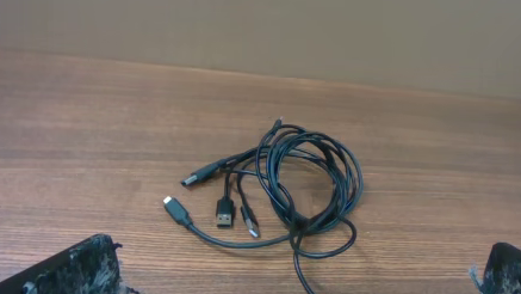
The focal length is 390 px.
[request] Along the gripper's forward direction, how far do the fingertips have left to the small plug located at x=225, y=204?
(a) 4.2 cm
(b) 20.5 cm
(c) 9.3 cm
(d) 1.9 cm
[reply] b
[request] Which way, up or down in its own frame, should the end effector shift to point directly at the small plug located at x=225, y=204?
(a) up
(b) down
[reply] b
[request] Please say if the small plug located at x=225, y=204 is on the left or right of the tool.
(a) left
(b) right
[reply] a
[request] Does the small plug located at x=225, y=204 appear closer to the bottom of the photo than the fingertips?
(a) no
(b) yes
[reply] a
